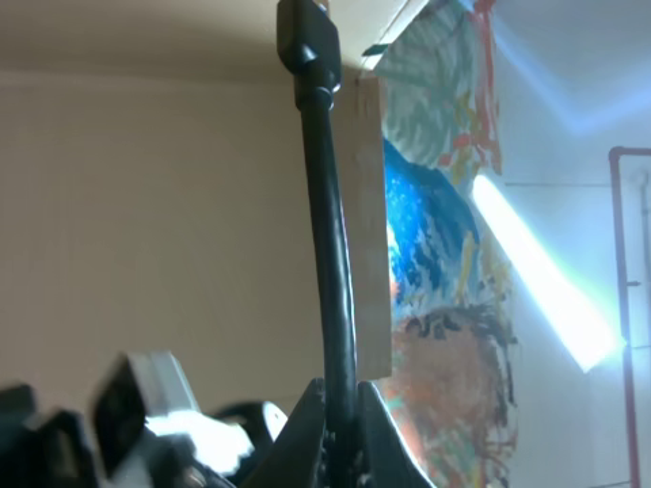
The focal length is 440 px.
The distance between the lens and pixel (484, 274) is 8.1 ft.
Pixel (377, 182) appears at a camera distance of 2.9 ft.
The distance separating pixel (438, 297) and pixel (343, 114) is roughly 5.8 ft.
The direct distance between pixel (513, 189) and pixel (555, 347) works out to 3.2 ft.
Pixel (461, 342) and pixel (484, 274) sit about 1.3 ft from each other.
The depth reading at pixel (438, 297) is 7.9 ft.
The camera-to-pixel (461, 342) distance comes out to 8.0 ft.
